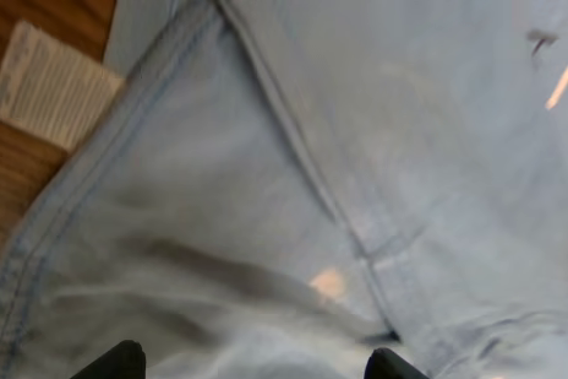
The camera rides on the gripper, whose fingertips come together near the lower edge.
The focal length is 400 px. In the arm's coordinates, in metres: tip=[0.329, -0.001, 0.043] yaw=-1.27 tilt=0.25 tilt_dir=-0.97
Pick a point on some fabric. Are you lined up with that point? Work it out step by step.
Fabric: at (312, 200)
Going straight down, the gripper lands at: (221, 262)
Error right in the picture ≈ 0.033 m
Error up in the picture ≈ 0.021 m
Picture right, in the arm's axes = (cos(yaw), sin(yaw)) = (cos(-1.27), sin(-1.27)) = (0.296, -0.955)
Picture up, in the arm's axes = (-sin(yaw), cos(yaw)) = (0.955, 0.296)
Move = error right * picture right + error up * picture up = 0.033 * (0.296, -0.955) + 0.021 * (0.955, 0.296) = (0.030, -0.025) m
New position = tip + move = (0.329, -0.001) + (0.030, -0.025) = (0.359, -0.026) m
Length of the move = sqrt(0.030^2 + (-0.025)^2) = 0.039 m
Lined up (within 0.02 m)? 0.039 >= 0.02, so no
